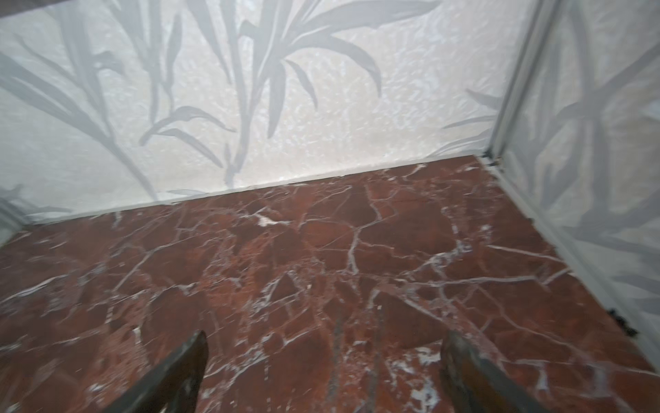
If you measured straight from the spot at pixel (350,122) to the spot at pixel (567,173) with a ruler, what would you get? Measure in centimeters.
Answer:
36.5 centimeters
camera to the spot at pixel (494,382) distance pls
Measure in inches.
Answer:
2.6 inches
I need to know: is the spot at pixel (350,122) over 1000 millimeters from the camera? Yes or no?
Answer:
No
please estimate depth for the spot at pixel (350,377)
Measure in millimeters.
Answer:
260 millimeters
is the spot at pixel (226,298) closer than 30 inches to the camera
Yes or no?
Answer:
Yes
